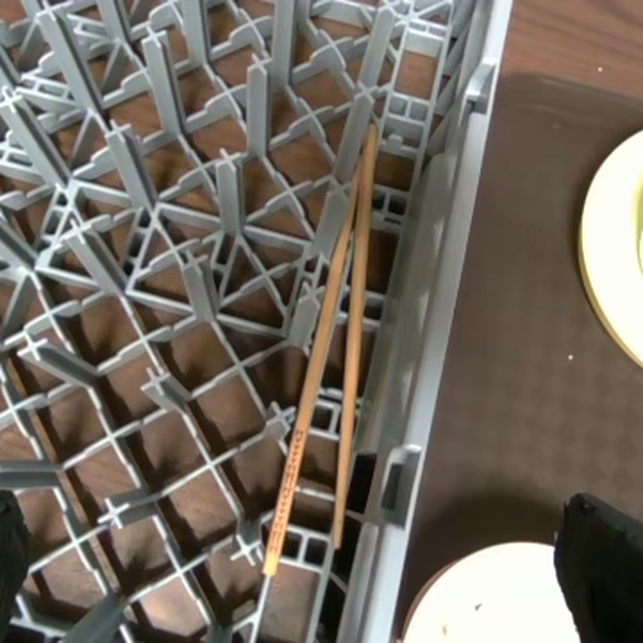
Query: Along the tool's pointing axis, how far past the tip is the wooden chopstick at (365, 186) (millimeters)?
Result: The wooden chopstick at (365, 186): 261 millimeters.
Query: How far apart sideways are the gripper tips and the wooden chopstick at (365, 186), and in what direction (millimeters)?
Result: For the wooden chopstick at (365, 186): 47 millimeters right.
